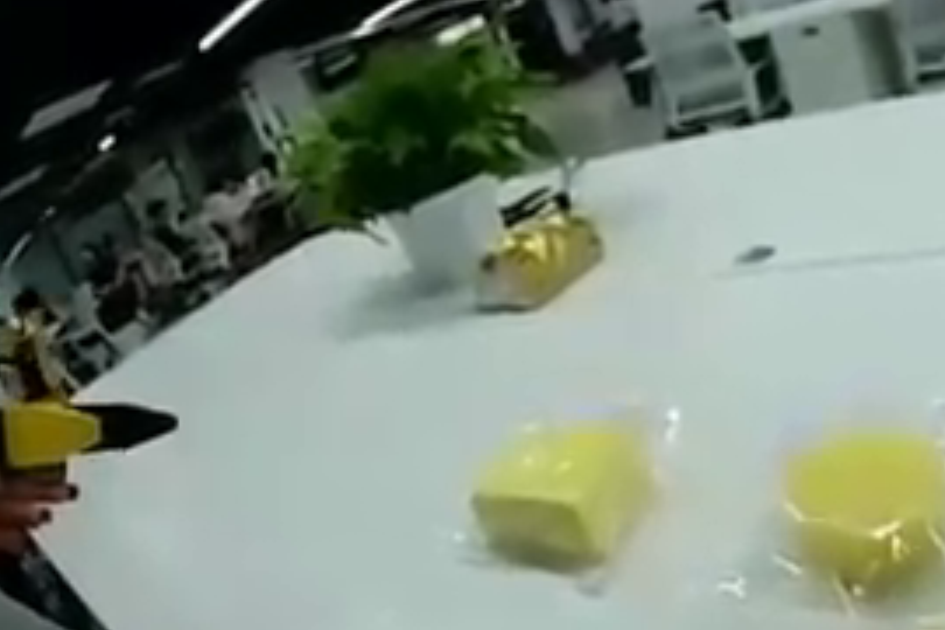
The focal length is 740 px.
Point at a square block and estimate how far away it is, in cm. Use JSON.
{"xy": [565, 491], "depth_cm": 39.9}
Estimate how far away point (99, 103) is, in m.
4.845
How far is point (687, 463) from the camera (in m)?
0.453
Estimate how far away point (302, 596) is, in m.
0.470
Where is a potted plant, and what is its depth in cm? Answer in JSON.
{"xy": [425, 152], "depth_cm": 90.6}
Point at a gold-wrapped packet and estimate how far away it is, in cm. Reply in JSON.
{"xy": [547, 250], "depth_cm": 81.9}
